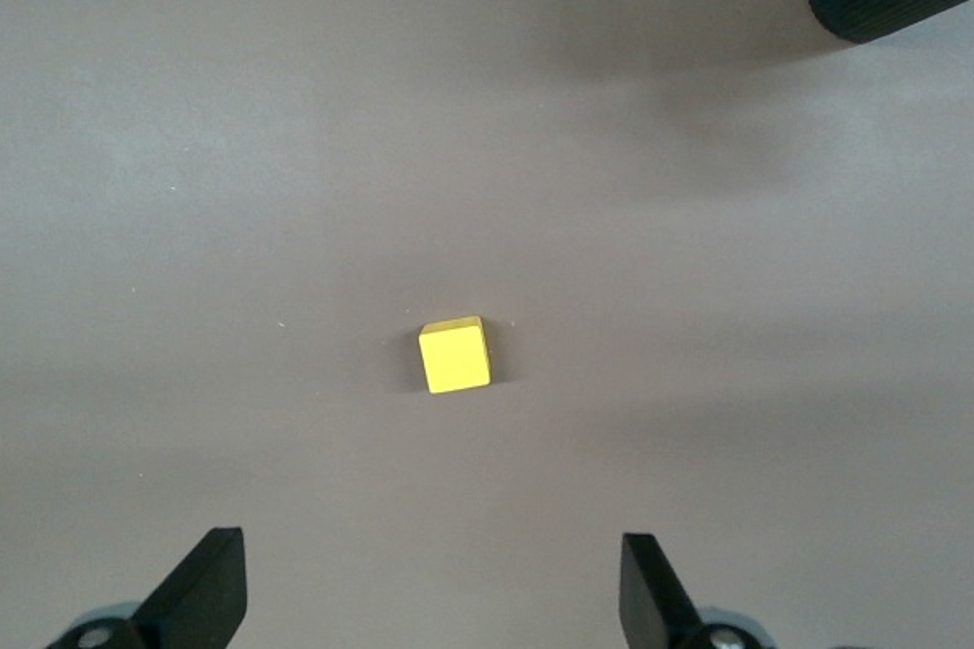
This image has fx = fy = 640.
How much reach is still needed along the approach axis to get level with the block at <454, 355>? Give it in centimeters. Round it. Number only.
35
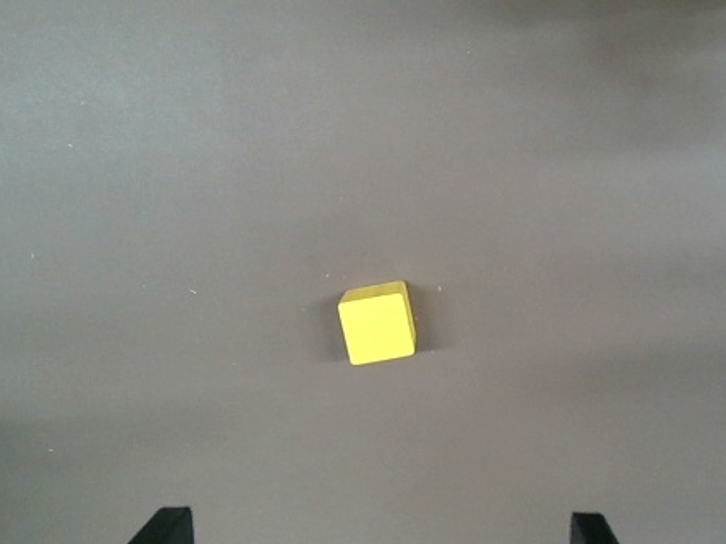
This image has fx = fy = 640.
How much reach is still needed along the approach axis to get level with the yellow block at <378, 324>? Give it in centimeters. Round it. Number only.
32
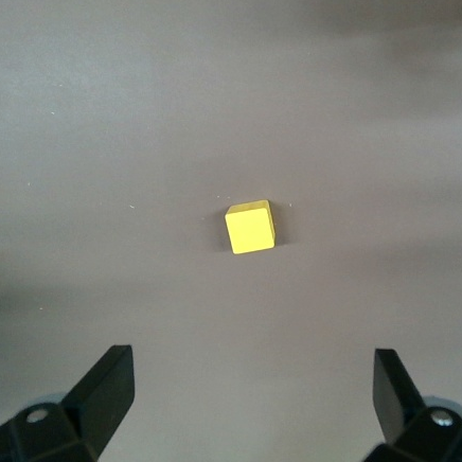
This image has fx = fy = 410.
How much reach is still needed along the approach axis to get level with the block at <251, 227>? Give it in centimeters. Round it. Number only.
31
